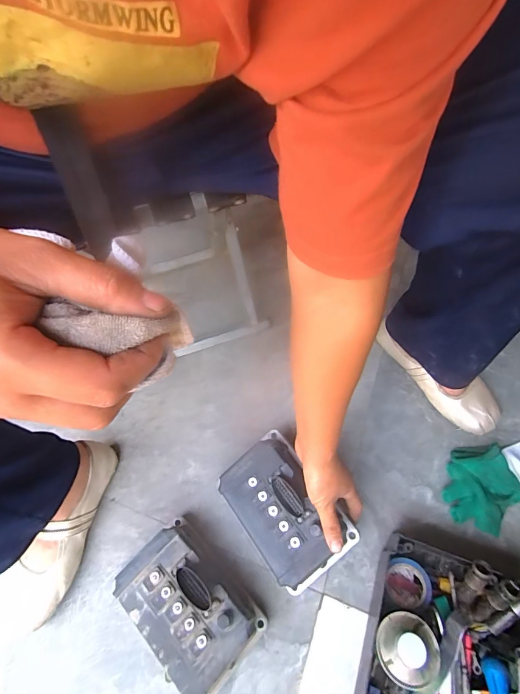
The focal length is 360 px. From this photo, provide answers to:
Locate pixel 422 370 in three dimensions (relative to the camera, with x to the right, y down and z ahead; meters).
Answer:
(0.271, 0.038, 0.591)

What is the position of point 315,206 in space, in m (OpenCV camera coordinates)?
(0.035, -0.089, 0.227)

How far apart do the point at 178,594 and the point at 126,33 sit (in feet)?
1.742

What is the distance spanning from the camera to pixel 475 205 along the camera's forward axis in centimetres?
28.6

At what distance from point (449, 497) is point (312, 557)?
231 mm

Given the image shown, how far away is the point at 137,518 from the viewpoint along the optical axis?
1.843 feet

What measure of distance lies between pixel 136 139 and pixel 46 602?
22.48 inches

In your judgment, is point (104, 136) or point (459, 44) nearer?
point (459, 44)

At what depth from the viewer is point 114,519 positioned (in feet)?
1.844

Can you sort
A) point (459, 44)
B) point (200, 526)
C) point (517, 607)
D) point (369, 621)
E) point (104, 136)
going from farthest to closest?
point (200, 526) > point (369, 621) > point (517, 607) > point (104, 136) > point (459, 44)

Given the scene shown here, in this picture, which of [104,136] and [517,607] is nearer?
[104,136]

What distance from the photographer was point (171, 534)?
48.8 centimetres

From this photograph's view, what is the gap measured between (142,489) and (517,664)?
20.67 inches

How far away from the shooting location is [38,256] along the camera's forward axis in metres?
0.158

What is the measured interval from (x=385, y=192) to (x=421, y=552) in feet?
1.608

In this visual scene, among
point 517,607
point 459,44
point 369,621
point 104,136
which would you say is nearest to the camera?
point 459,44

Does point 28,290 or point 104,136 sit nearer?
point 28,290

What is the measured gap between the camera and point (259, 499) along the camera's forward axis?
1.581 feet

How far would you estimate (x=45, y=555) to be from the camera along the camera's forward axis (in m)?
0.486

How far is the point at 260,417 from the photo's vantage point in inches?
24.77

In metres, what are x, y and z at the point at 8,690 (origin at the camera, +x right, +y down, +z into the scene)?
(-0.321, 0.438, 0.466)

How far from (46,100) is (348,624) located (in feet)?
2.029

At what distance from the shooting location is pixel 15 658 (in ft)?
1.563
